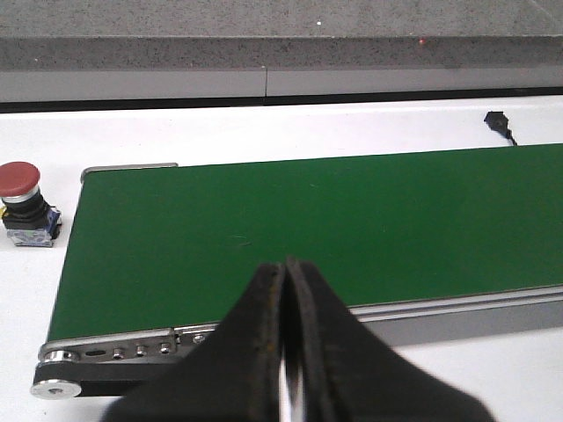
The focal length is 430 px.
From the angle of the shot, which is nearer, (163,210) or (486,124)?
(163,210)

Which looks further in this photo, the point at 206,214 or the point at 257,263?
the point at 206,214

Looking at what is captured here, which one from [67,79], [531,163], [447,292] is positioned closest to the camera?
[447,292]

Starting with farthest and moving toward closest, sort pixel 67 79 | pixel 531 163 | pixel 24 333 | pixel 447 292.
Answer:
1. pixel 67 79
2. pixel 531 163
3. pixel 24 333
4. pixel 447 292

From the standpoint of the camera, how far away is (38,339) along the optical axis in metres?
0.337

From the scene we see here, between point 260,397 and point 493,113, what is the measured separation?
599mm

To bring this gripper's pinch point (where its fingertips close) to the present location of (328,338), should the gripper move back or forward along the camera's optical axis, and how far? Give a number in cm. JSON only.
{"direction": "back", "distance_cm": 4.2}

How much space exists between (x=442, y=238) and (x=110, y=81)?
1.337ft

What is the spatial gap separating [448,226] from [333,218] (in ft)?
0.300

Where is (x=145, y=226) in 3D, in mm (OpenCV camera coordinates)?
(-105, 25, 332)

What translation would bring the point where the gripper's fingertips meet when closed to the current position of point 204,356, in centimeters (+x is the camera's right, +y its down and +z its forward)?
(-1.2, -0.8, -4.8)

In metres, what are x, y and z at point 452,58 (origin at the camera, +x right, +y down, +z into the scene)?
(0.210, -0.166, 0.539)

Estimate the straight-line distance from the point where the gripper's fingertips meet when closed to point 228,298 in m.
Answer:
0.185

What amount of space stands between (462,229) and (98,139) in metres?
0.394

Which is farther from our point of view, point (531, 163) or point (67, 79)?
point (67, 79)

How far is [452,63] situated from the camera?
54.4cm

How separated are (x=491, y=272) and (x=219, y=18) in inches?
15.68

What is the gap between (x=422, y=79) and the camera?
567 mm

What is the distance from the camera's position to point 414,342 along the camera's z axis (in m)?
0.349

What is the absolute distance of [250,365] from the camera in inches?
2.55

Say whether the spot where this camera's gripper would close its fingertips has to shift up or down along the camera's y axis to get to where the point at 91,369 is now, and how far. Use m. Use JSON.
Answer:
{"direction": "down", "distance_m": 0.072}

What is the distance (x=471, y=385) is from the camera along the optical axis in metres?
0.331

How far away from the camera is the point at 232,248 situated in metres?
0.323

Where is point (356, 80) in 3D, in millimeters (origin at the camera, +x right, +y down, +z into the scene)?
(95, -145, 557)

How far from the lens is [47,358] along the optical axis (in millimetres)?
259

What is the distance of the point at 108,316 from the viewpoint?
28.0 centimetres

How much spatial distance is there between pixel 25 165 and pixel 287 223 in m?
0.223
